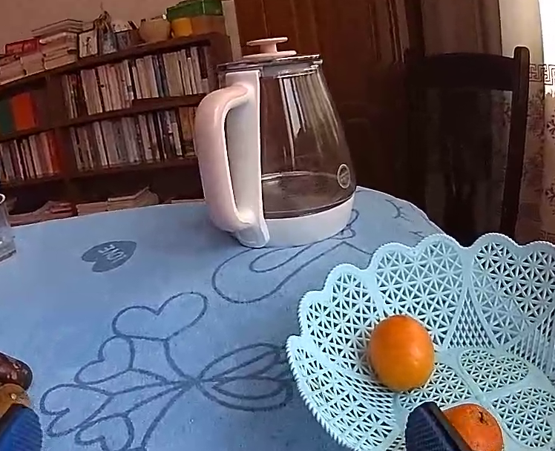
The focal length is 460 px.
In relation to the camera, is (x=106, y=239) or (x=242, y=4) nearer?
(x=106, y=239)

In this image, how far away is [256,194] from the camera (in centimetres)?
43.2

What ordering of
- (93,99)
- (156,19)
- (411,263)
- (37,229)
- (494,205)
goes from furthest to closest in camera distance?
1. (93,99)
2. (156,19)
3. (494,205)
4. (37,229)
5. (411,263)

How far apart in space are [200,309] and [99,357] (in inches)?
3.41

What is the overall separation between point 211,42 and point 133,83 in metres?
0.402

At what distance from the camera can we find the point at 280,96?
0.438 metres

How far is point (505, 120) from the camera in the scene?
114.0 centimetres

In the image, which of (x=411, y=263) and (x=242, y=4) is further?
(x=242, y=4)

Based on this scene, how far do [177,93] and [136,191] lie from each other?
533 mm

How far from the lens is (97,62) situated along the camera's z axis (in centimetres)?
185.3

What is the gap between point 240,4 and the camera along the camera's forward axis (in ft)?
6.149

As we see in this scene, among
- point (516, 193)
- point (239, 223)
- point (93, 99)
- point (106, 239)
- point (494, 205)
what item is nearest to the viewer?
point (239, 223)

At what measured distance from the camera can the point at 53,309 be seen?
1.199 feet

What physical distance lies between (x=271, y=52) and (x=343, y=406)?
35.4 cm

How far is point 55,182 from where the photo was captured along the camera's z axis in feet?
7.098

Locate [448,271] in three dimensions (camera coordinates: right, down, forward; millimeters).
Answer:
(120, 29, 302)

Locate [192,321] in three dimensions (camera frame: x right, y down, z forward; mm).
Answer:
(-63, 71, 331)

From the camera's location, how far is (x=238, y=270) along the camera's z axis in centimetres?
40.6

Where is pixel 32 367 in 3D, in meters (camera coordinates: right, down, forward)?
(-0.179, 0.102, 0.288)

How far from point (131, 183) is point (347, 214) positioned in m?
1.805

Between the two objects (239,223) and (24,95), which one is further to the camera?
(24,95)

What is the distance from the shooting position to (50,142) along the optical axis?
80.39 inches

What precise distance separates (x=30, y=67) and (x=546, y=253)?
220.5cm
